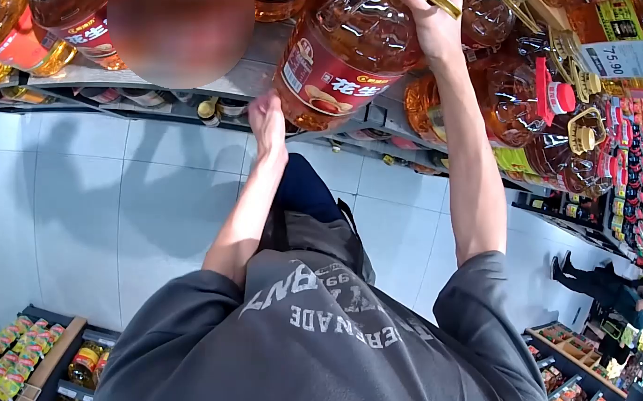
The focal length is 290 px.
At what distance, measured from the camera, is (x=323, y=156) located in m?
1.430

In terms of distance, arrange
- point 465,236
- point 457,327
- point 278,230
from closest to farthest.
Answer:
point 457,327
point 465,236
point 278,230

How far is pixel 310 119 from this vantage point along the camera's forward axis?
0.454m

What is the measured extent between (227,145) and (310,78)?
3.514 feet

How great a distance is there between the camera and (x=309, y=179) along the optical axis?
2.599 ft

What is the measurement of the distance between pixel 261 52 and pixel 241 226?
13.18 inches

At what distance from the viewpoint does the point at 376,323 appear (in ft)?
0.809

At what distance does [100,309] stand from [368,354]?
1713mm

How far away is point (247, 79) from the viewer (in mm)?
489

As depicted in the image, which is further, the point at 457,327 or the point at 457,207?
the point at 457,207

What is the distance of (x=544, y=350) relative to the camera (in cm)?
210.8

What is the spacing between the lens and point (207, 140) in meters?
1.271

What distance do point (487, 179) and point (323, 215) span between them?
0.403m

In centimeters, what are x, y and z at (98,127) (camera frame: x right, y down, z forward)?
(-112.2, -40.9, 111.0)

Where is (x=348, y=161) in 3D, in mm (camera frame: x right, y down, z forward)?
(141, -203, 1469)

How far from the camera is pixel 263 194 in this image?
1.349ft

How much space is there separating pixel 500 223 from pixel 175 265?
141.0cm

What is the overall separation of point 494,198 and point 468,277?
0.314 ft

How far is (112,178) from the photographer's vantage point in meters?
1.168

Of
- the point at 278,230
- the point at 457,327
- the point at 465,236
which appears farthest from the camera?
the point at 278,230

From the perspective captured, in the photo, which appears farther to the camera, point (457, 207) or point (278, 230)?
point (278, 230)

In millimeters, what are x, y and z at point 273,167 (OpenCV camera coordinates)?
(-70, -49, 416)
